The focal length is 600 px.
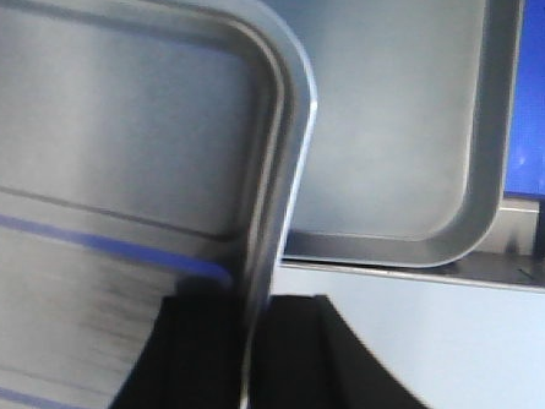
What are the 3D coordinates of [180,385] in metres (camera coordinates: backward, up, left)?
(-0.087, -0.026, 0.013)

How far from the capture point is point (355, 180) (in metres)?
0.28

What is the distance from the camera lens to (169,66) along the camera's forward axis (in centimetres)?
11.9

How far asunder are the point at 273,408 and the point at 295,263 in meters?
0.19

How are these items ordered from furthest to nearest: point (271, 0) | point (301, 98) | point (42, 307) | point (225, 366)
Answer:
point (271, 0)
point (42, 307)
point (301, 98)
point (225, 366)

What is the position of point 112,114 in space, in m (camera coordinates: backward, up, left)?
(-0.124, 0.019, 0.033)

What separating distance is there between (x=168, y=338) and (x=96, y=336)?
4.5cm

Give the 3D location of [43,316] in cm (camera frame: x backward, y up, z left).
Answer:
(-13.7, -2.5, 5.2)

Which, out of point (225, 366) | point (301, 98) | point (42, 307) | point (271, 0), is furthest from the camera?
point (271, 0)

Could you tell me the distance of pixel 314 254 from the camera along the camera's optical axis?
28.0 cm

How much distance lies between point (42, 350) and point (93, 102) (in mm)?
59

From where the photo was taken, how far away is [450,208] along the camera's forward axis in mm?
286

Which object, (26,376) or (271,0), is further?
(271,0)

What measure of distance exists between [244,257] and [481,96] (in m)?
0.19

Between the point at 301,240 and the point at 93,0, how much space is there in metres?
0.18

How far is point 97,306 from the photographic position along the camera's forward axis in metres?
0.14

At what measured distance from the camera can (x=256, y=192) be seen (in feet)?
0.40

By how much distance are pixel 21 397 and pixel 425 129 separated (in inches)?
8.02

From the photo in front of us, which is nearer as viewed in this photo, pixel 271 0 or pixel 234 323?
pixel 234 323

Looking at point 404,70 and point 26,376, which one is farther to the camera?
point 404,70

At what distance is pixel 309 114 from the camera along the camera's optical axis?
11.4 centimetres

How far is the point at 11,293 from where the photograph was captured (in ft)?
0.45

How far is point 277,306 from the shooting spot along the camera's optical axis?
10.8cm
